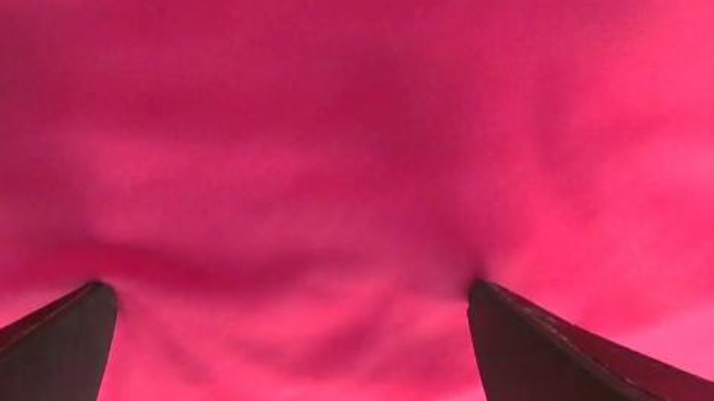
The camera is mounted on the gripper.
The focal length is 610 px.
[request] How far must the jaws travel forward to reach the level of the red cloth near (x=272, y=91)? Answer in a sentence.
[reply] The red cloth near (x=272, y=91) lies ahead of the gripper tips, along the gripper axis, by 0.7 in.
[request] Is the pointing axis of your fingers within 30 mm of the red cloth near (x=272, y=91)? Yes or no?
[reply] No.
